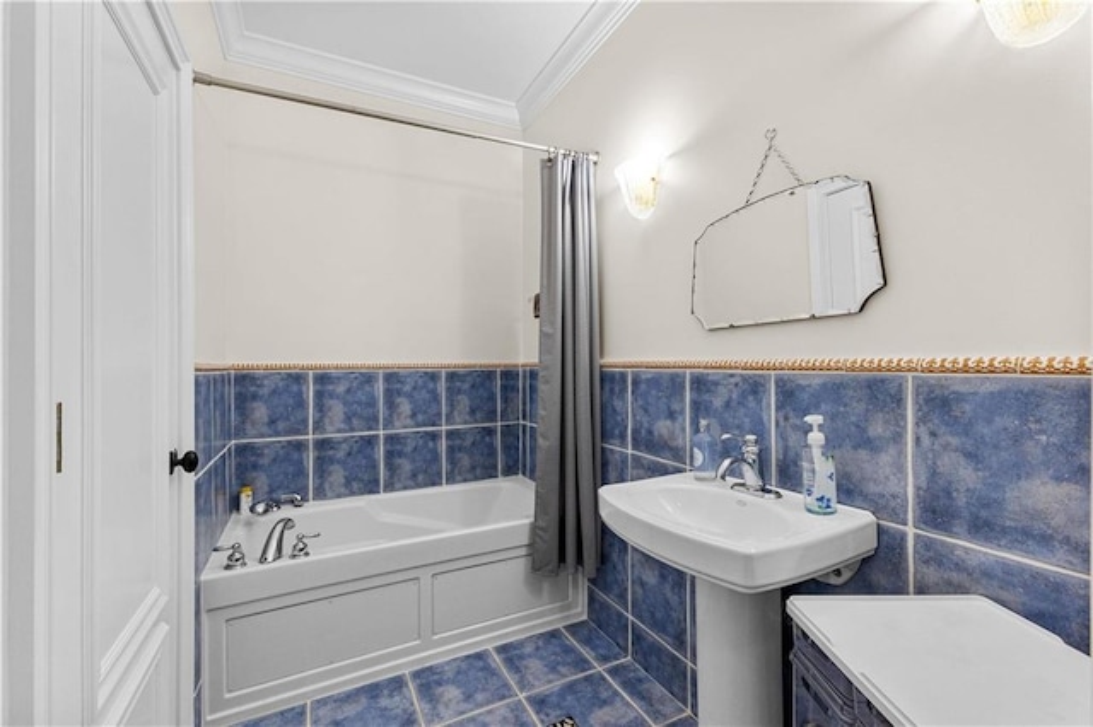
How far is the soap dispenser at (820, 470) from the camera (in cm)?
115.4
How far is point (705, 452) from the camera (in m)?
1.520
